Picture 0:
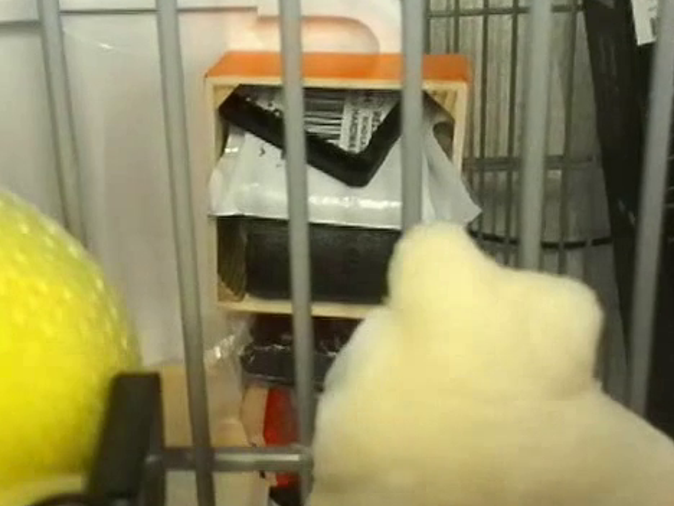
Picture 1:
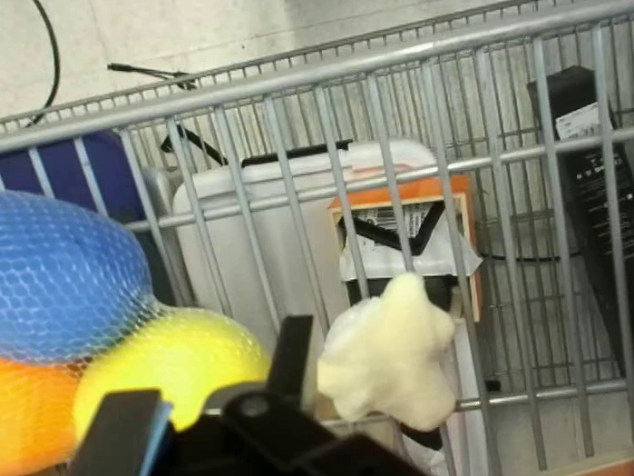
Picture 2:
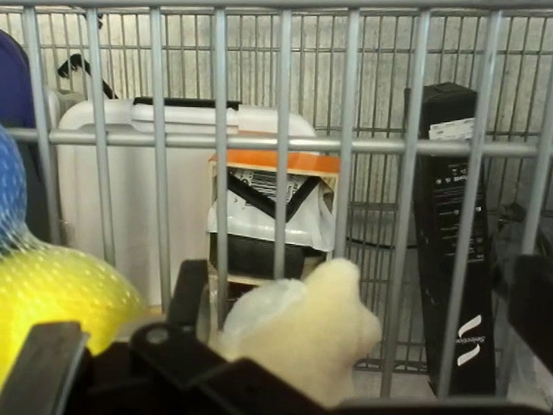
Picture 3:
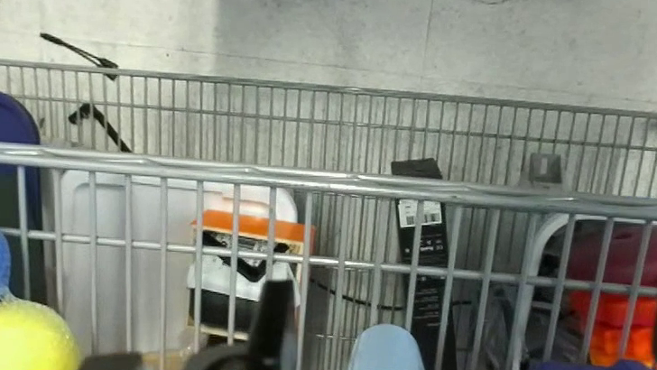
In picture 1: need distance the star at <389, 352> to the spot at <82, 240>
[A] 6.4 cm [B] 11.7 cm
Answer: [B] 11.7 cm
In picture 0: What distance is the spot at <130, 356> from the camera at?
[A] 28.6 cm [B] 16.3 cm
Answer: [B] 16.3 cm
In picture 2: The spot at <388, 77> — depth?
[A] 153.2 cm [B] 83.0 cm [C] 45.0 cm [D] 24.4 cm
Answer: [B] 83.0 cm
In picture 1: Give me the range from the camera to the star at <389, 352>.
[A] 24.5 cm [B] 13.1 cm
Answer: [A] 24.5 cm
